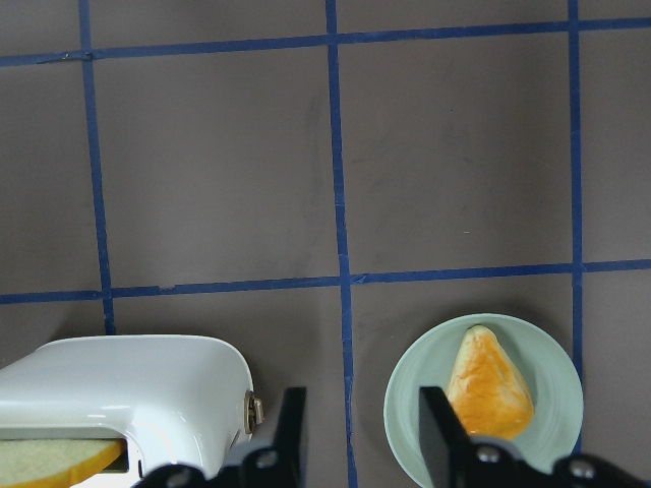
The fingertips would draw even with the knob seen at (252, 410) after a forward move of 27.6 cm.
Compared with the jaws, the knob seen at (252, 410) is off to the left.
